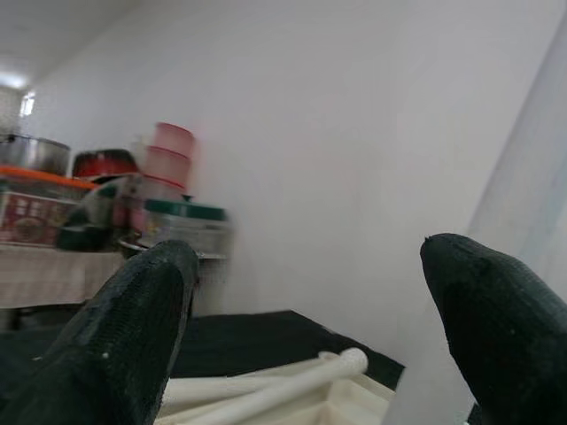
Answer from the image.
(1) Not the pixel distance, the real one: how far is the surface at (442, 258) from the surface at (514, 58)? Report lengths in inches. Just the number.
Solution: 36
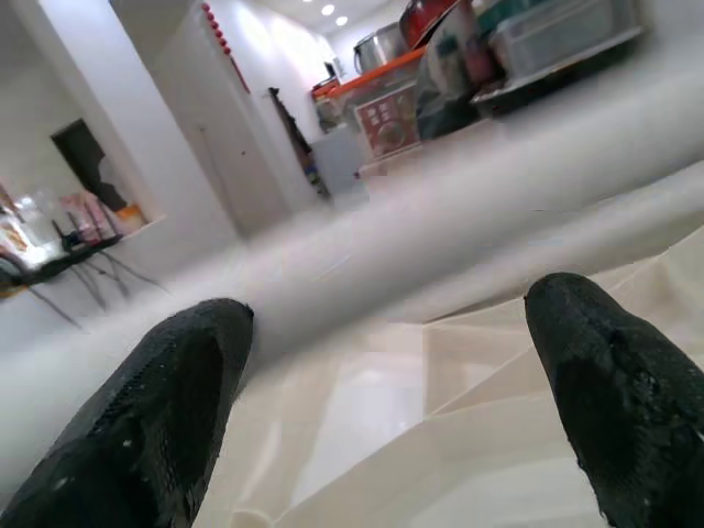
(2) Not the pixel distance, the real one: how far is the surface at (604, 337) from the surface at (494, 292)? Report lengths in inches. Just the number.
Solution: 12
